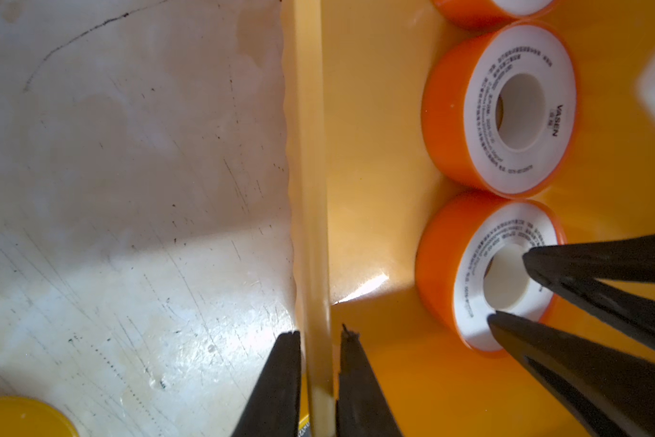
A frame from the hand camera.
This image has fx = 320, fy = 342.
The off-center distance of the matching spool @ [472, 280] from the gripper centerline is 2.9 in to the right.
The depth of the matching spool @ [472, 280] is 5.8 in.
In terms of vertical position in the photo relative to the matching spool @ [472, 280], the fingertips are further down.
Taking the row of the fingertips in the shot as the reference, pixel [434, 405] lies below it.
